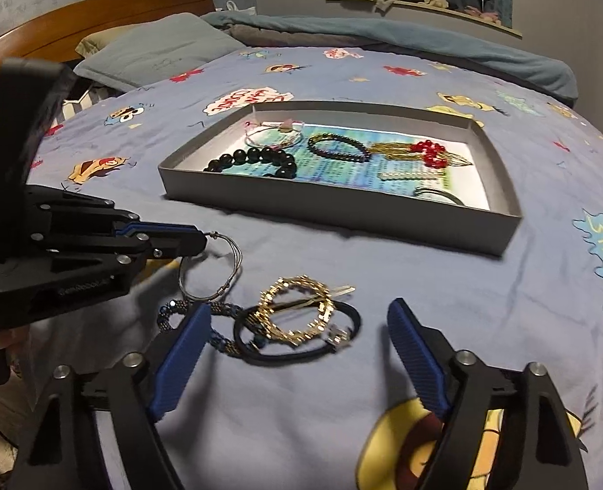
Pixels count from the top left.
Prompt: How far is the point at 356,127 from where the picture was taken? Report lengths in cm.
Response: 31.2 cm

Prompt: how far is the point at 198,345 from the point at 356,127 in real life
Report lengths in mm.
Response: 304 mm

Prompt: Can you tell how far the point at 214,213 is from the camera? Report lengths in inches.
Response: 8.3 in

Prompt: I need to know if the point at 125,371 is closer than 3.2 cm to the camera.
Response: nope

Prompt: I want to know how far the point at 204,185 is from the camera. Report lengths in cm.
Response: 20.6 cm

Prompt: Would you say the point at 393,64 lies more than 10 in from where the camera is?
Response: yep

